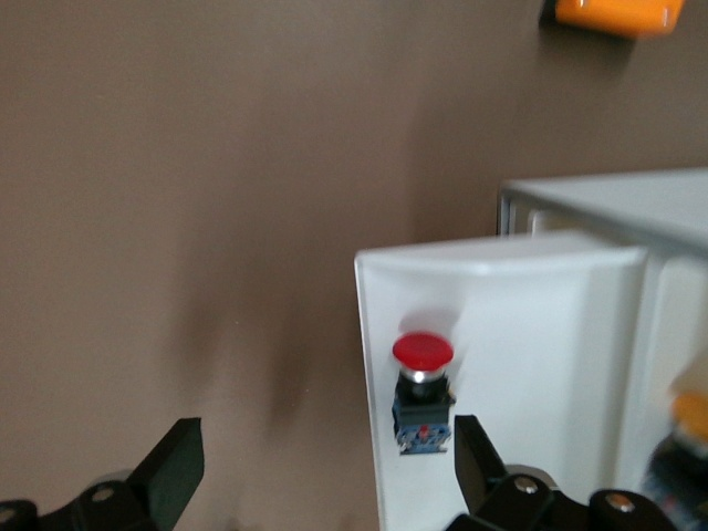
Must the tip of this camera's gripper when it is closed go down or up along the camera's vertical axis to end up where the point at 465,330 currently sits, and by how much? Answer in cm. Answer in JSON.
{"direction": "up", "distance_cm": 2.2}

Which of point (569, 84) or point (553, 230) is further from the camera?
point (569, 84)

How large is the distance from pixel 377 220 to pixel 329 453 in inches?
11.21

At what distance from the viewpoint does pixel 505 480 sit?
107 millimetres

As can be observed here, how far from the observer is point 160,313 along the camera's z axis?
17.29 inches

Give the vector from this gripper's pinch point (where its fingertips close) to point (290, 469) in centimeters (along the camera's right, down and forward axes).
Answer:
(-6.9, 18.4, 34.9)

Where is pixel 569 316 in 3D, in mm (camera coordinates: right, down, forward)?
(123, 29, 246)

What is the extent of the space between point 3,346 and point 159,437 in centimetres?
18.7

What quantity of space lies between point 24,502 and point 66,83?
382 millimetres

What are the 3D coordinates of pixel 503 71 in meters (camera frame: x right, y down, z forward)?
(0.130, -0.173, 0.375)

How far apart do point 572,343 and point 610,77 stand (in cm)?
26.5

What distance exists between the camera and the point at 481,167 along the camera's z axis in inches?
15.85

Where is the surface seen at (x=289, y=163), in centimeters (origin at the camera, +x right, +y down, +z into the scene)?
(-6.2, -9.6, 39.5)

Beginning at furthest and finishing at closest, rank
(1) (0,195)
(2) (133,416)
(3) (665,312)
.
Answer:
(2) (133,416) → (1) (0,195) → (3) (665,312)

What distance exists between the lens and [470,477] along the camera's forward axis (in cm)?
12.6

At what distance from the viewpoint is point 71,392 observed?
0.463 metres

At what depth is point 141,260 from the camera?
420 mm

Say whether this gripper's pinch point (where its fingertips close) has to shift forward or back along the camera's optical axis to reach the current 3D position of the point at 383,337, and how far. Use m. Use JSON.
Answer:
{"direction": "forward", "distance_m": 0.101}

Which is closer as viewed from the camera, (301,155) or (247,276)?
(301,155)

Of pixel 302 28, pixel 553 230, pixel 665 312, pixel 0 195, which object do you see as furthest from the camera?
pixel 0 195

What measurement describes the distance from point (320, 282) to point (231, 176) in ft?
0.437

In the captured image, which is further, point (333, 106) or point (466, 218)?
point (466, 218)

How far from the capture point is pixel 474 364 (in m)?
0.263

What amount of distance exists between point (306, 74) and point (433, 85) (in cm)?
11.1

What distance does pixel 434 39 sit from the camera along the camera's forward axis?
0.365 m

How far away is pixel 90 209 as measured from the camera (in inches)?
15.80

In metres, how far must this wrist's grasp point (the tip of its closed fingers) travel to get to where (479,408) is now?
0.149
